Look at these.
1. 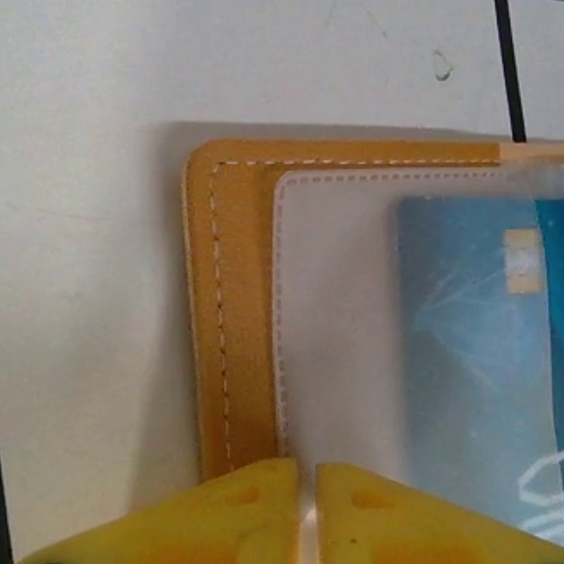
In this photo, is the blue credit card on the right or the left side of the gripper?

right

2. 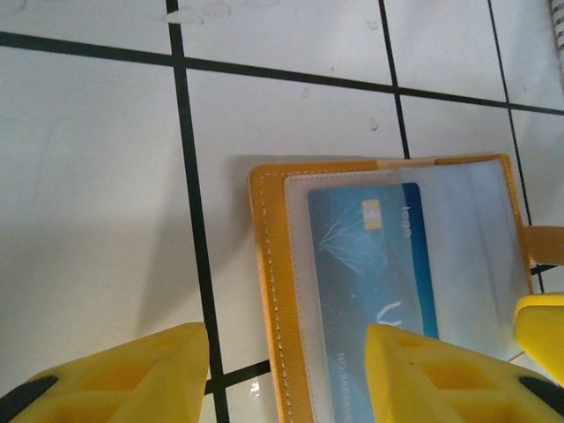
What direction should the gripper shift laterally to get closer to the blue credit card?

right

